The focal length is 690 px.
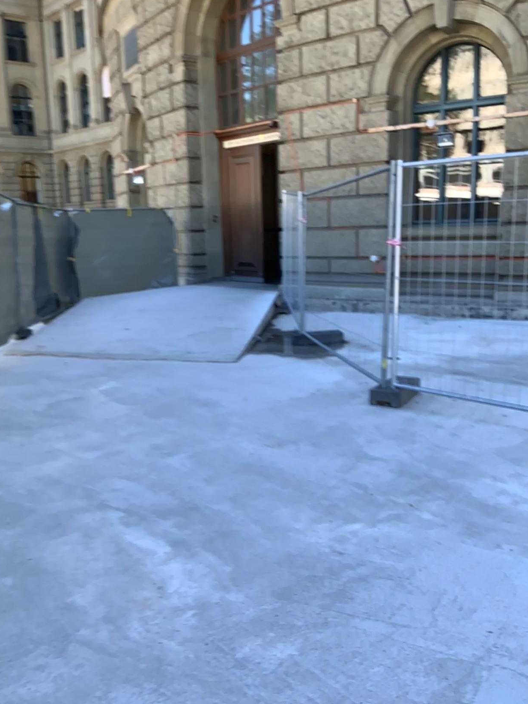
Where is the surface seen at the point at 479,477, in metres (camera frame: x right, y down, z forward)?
(1.26, 0.73, 4.03)

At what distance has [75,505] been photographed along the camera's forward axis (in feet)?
11.8

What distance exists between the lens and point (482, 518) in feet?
11.3

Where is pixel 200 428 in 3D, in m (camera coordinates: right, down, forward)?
(-0.46, 0.56, 4.99)

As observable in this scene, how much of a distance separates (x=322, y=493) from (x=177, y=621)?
145 centimetres

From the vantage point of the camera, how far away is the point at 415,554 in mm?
3055

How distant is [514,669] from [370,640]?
47 cm

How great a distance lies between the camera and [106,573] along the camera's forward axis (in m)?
2.88

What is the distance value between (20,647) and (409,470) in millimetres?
2500

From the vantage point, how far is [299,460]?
433 centimetres

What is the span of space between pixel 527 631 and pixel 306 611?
790 mm

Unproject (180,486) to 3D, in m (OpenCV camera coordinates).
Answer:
(-0.47, 0.77, 3.88)

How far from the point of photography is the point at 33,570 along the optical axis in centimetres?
291

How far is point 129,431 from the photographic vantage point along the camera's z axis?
4.91 meters

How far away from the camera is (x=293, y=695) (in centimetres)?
211

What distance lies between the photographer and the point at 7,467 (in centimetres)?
419
